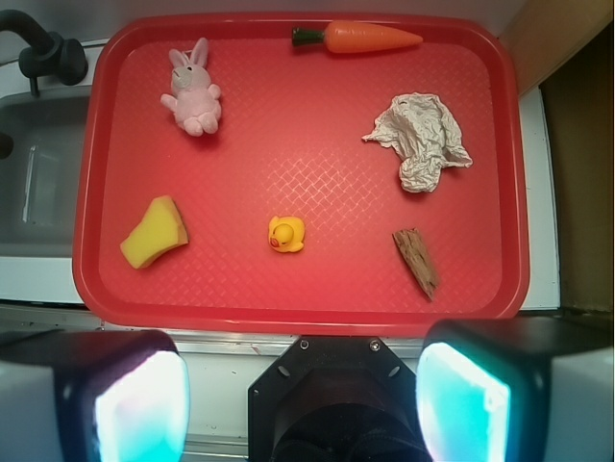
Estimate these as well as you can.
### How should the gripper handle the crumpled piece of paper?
It should close gently around the paper to avoid tearing or flattening it.

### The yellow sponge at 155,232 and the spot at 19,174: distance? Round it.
19 centimetres

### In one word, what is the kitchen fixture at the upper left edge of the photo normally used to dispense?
Water

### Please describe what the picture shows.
The picture shows several small items, including a plush toy, a carrot and some crumpled paper, spread out on a tray beside a sink, with parts of a gripper visible at the bottom.

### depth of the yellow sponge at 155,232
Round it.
27 centimetres

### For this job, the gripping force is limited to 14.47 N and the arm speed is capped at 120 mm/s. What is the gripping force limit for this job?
The gripping force limit is 14.47 N.

